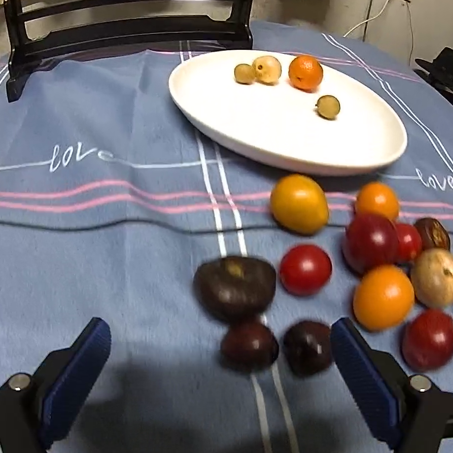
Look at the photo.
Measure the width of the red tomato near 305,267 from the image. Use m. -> ~0.032 m
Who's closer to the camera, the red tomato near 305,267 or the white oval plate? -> the red tomato
